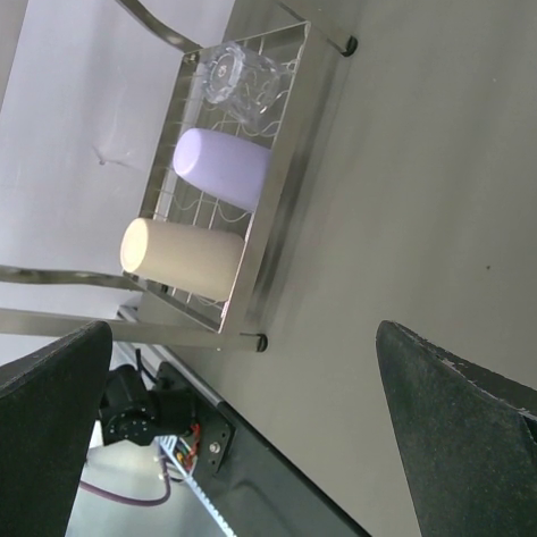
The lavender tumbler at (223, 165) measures 7 centimeters across.
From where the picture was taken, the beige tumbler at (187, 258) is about 48 centimeters away.
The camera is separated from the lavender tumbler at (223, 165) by 47 centimeters.
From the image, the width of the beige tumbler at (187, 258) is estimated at 7 centimeters.
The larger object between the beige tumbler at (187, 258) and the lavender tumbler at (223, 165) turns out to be the beige tumbler.
